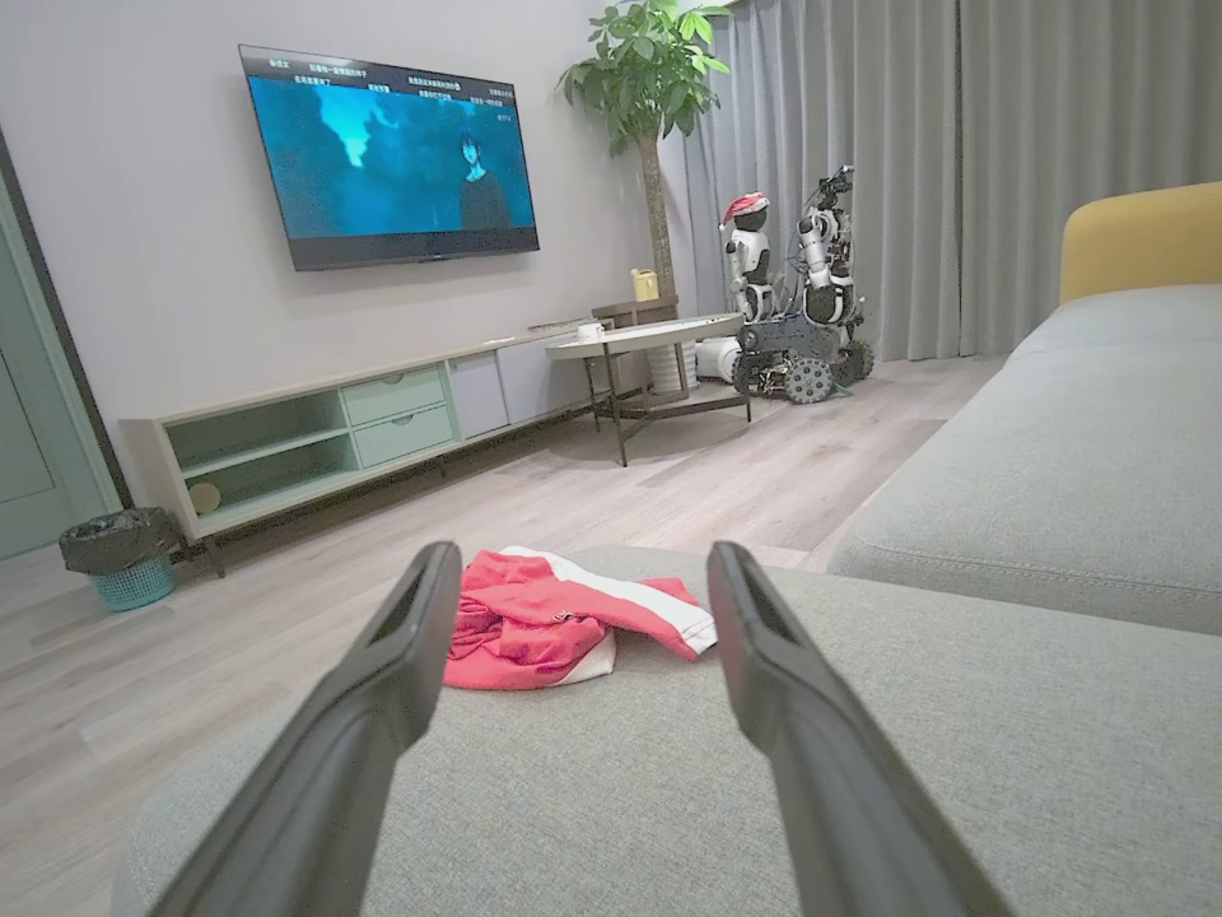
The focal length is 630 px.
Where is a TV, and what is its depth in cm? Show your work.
Location: (391, 138)
Edge pixels: (381, 65), (399, 262)
Apparent size = √((399 − 381)² + (262 − 65)²) = 198 px
Physical size ≈ 72.1 cm
Distance from the camera = focal length × physical size ÷ apparent size = 630 × 72.1 ÷ 198 = 229.4 cm
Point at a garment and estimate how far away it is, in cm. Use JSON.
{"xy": [539, 613], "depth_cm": 46.8}
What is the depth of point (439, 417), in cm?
237.6
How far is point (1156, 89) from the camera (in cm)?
247.0
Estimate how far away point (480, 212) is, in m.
2.735
